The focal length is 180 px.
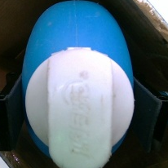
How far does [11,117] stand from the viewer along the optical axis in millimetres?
76

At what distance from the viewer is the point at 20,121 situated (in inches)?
3.48

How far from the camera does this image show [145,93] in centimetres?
8.7

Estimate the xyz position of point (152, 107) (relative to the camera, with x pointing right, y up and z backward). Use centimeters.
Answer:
(2.9, -1.0, -8.3)

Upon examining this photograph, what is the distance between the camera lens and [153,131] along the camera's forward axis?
84mm

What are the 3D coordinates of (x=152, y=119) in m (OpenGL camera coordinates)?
(0.029, -0.015, -0.083)

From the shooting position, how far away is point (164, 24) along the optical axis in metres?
0.084

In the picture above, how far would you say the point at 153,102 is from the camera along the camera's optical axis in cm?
8.2

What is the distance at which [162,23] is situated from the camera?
84mm

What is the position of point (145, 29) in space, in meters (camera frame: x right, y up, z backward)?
(0.032, 0.029, -0.099)

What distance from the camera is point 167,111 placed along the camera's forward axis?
8.0 centimetres

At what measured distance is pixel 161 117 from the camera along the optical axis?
0.082 meters
